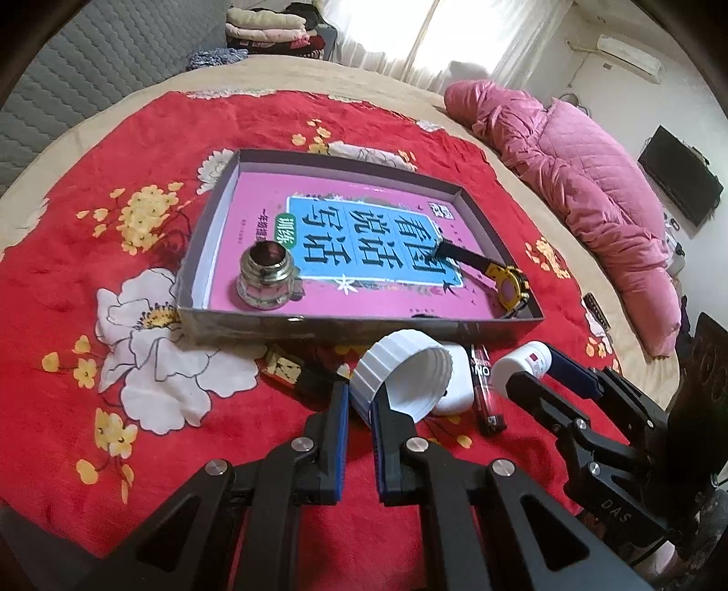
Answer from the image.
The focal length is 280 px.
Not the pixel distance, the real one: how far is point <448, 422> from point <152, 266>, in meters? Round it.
around 0.26m
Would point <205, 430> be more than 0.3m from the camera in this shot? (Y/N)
N
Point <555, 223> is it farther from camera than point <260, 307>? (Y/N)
Y
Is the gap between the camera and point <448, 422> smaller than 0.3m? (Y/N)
Y
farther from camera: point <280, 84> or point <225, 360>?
point <280, 84>
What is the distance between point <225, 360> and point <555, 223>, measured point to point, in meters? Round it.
around 0.77m
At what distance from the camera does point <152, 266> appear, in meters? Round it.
around 0.18m
